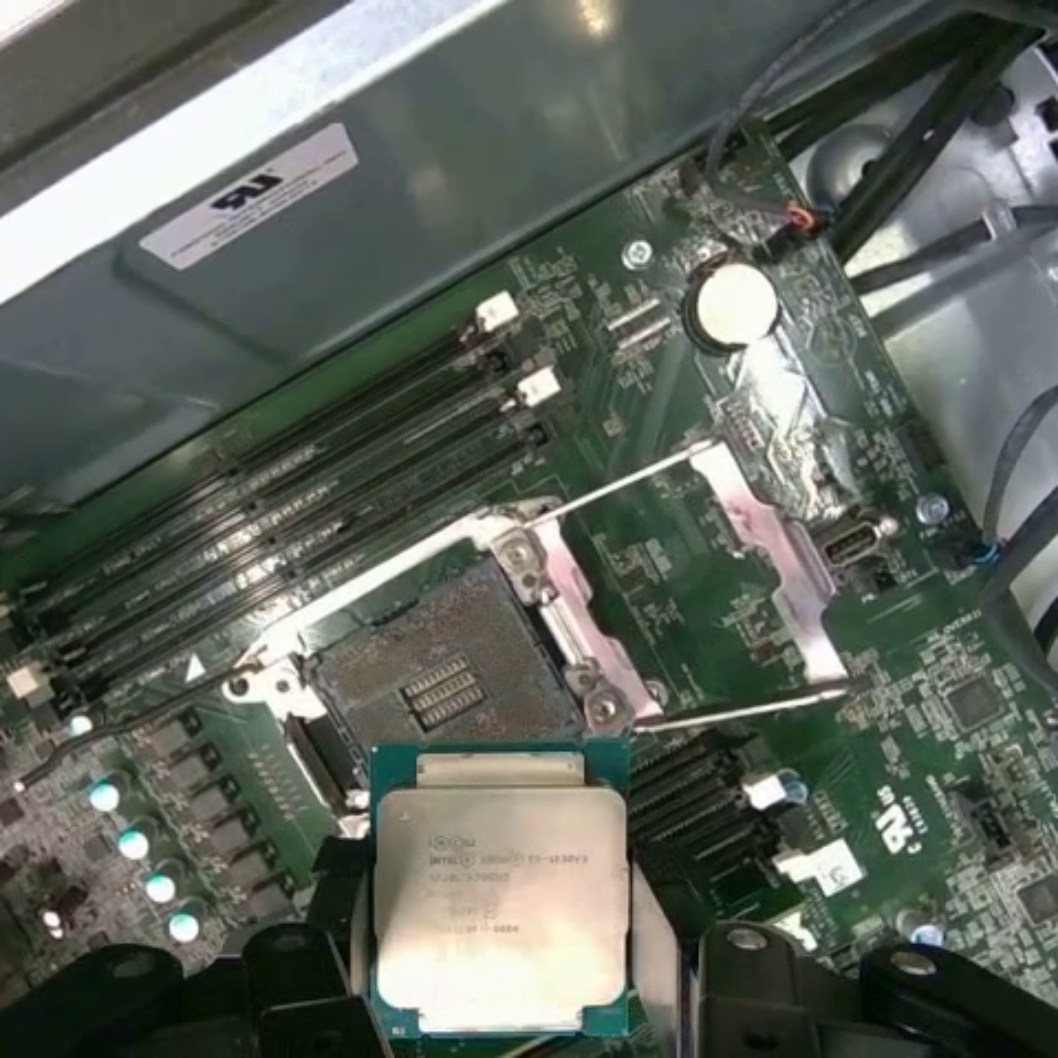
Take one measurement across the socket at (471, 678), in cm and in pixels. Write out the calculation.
True size ≈ 5.6 cm
Opposite edges: (357, 742), (540, 640)
Apparent size = sqrt((540 - 357)^2 + (742 - 640)^2) = 210 px
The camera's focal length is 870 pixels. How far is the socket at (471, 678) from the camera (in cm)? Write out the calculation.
Distance = focal length * true size / apparent size = 870 * 5.6 / 210 = 23.2 cm
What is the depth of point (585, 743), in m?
0.151
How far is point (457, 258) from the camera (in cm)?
21.4
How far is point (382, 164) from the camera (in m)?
0.129
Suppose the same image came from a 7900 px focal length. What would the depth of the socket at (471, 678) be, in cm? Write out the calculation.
Distance = focal length * true size / apparent size = 7900 * 5.6 / 210 = 210.7 cm
